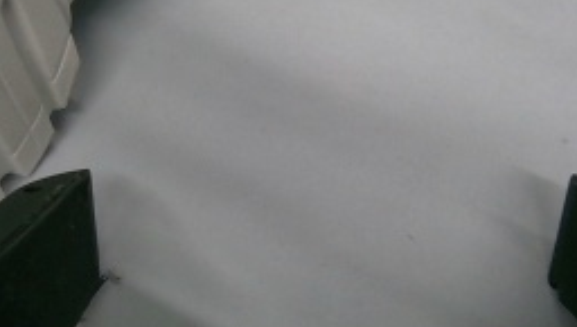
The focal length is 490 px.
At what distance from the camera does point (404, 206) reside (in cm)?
11.8

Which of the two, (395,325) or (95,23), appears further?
(95,23)

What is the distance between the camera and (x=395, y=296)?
0.111 metres

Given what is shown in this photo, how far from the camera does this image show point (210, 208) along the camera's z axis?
119 millimetres

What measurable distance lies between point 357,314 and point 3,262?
0.073 meters

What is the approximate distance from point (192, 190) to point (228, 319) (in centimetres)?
3.2

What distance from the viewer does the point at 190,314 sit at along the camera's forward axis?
0.365 feet

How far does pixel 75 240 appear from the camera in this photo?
81 millimetres

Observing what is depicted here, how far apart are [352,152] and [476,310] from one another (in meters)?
0.045

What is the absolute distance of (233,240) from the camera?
0.117 metres

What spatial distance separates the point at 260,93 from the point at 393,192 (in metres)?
0.043

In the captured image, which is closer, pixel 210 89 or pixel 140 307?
pixel 140 307

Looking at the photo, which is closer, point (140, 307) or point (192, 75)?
point (140, 307)

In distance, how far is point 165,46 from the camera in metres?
0.135

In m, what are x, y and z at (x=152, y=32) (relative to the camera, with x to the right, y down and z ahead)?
(-0.039, -0.037, 0.136)

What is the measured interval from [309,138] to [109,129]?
0.053 metres

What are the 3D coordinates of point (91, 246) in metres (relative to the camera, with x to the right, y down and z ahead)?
(-0.036, 0.015, 0.088)

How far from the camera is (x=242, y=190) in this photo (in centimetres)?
12.1

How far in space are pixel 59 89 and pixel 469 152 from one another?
4.03 inches

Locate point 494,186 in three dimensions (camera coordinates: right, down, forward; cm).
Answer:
(4.9, 0.5, 11.9)

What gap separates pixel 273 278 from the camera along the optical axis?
0.371ft
